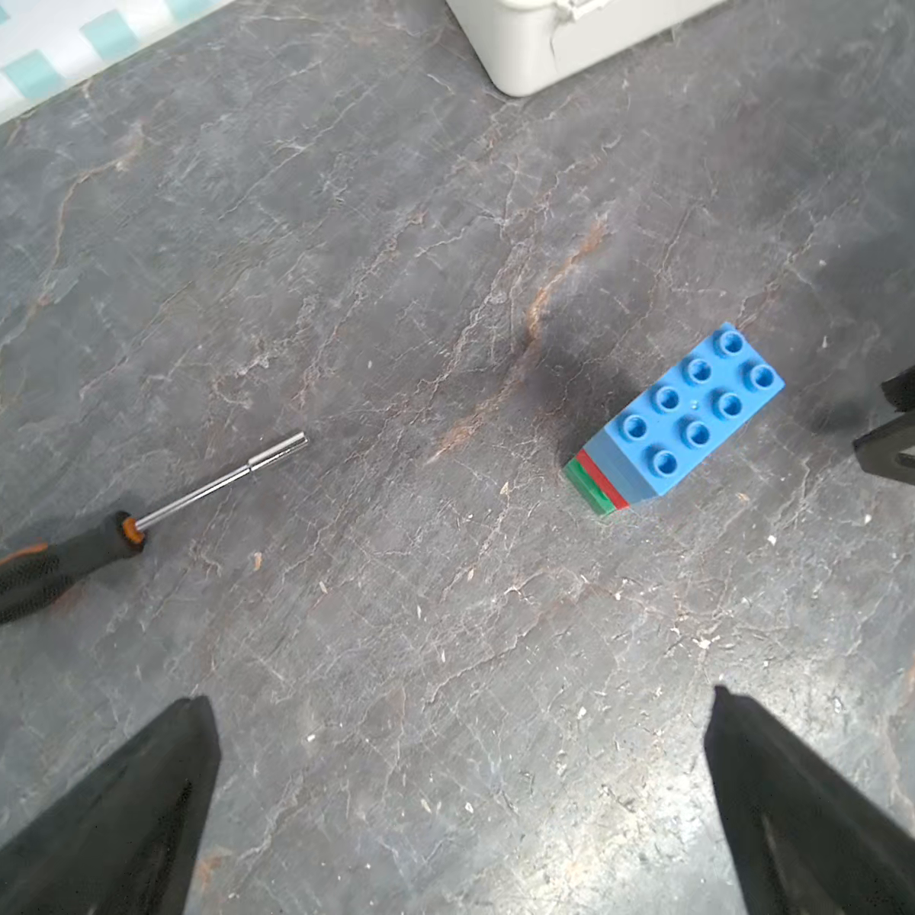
the long blue studded brick at pixel (721, 383) left/right from fingers (cm; use signs: + is left): -10
gripper approach distance the long blue studded brick at pixel (721, 383) (cm): 12
wrist image vertical delta from the gripper's centerline to the long blue studded brick at pixel (721, 383) (cm; use signs: + is down): -2
